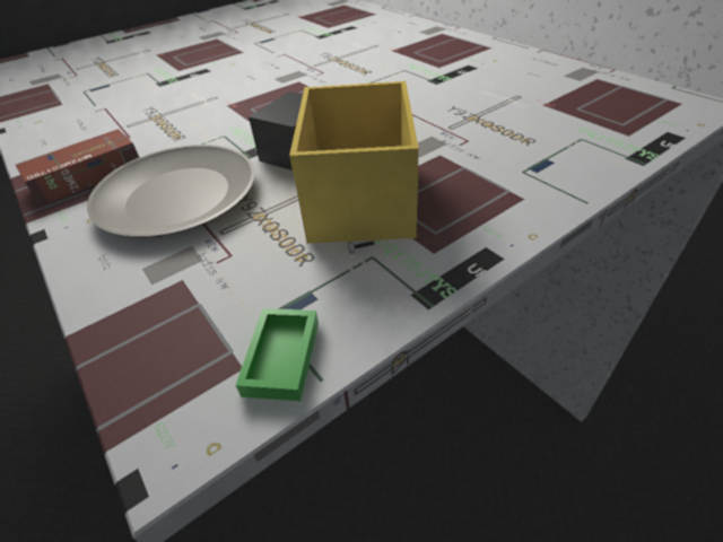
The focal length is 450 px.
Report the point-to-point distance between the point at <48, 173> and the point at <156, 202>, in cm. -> 13.3
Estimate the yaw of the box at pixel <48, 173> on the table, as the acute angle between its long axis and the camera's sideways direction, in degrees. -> 40
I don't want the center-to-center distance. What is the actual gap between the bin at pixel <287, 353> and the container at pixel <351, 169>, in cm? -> 10.2
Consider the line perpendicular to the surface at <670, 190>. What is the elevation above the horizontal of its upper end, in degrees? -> 0
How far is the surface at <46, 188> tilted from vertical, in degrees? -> 0
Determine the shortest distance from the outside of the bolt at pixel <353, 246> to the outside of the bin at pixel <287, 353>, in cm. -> 8.6
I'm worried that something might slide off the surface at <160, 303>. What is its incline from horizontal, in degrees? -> 0
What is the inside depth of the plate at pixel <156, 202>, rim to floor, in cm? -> 1.4
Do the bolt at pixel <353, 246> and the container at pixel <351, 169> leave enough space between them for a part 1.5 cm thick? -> Nope
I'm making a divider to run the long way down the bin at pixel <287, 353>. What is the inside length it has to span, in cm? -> 6.2
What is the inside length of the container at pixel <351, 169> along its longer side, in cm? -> 13.8
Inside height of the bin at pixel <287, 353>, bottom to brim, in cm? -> 1.0
